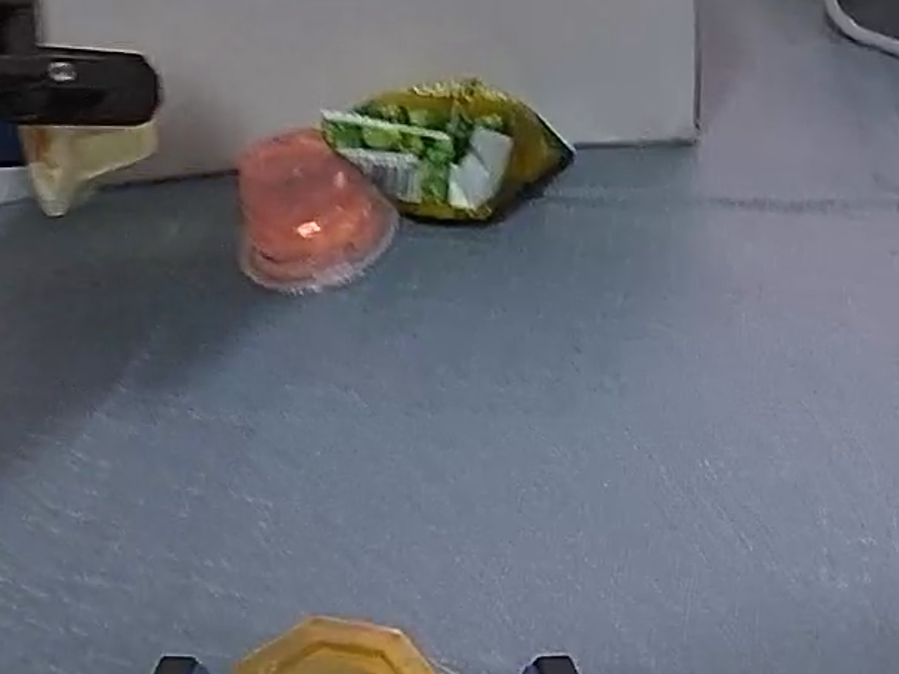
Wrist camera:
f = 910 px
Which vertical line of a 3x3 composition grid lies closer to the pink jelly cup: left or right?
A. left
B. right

A.

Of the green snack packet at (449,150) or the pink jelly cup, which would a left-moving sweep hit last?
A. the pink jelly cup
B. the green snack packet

A.

